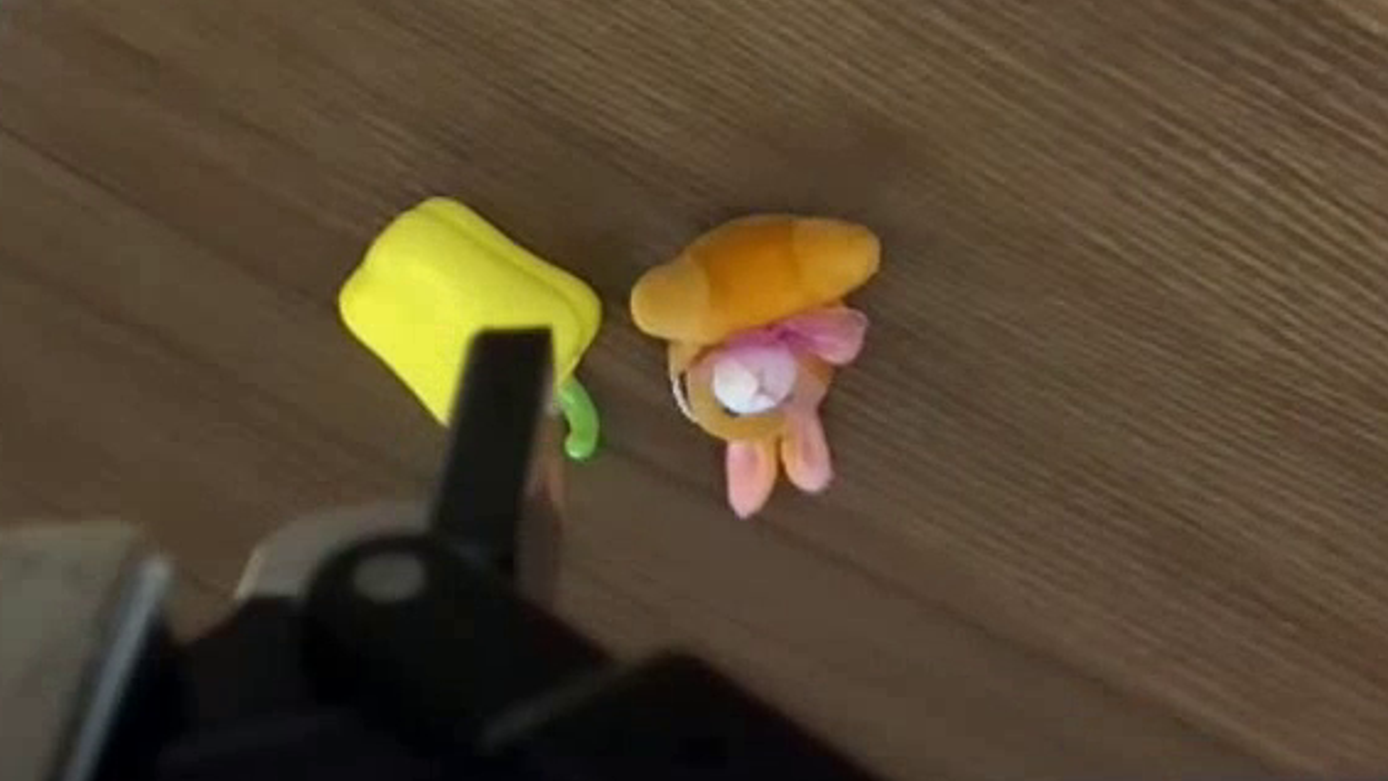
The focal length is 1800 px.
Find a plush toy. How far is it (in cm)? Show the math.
Location: (755, 325)
Edge pixels: (678, 407), (856, 312)
Size in the image = sqrt((856 - 678)^2 + (407 - 312)^2) = 202 px
Real size: about 5.4 cm
Depth = focal length * real size / size in the image = 1800 * 5.4 / 202 = 48.1 cm
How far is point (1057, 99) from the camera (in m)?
0.448
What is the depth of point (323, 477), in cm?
51.1
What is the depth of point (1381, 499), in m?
0.456
